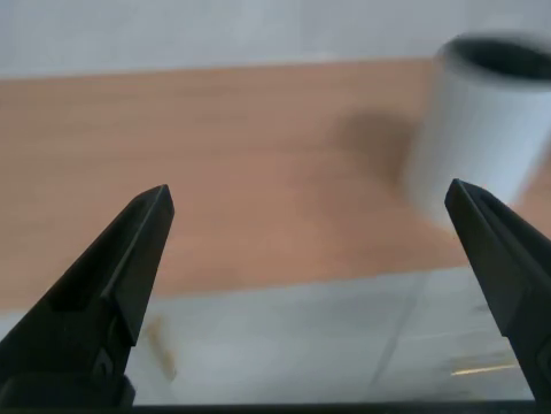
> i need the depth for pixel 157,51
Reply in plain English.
32.9 in from the camera.
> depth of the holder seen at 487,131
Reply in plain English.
I'd say 15.9 in.
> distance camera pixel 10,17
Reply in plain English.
That's 29.6 in.
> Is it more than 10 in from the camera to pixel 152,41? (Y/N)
Y
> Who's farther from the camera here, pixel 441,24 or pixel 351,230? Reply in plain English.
Pixel 441,24 is the more distant one.
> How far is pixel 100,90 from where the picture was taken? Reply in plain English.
Estimated at 32.0 in.
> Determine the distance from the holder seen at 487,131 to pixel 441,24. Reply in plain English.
Roughly 22.1 in in a straight line.
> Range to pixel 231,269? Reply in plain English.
Roughly 18.0 in from the viewpoint.
